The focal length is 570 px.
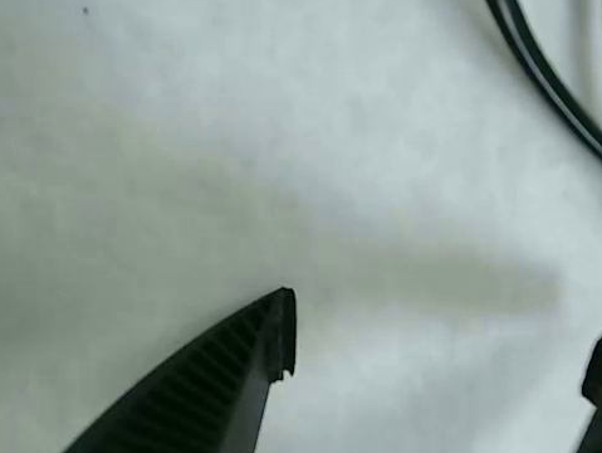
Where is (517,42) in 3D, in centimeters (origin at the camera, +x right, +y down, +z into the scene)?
(4.3, -3.7, 11.3)

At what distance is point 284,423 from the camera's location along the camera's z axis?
0.449 feet

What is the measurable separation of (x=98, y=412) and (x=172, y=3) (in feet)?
0.304

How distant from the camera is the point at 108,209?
0.408 feet

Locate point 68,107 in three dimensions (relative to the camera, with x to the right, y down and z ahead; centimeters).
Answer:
(-4.8, -2.4, 12.0)

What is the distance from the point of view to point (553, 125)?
123 mm

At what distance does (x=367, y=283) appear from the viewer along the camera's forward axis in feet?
0.424

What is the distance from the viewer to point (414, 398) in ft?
0.448

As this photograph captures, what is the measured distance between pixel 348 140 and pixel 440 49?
27 mm

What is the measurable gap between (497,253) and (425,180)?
2.4 cm

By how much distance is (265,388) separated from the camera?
0.383ft

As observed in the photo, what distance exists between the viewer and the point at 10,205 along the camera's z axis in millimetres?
124

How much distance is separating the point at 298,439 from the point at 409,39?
0.096 m

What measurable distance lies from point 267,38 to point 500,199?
0.062 metres

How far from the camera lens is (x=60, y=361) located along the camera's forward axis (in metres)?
0.132

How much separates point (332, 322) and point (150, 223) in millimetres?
47

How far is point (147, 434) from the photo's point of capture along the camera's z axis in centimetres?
8.8

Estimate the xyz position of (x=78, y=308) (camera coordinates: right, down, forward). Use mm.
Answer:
(-50, 18, 129)
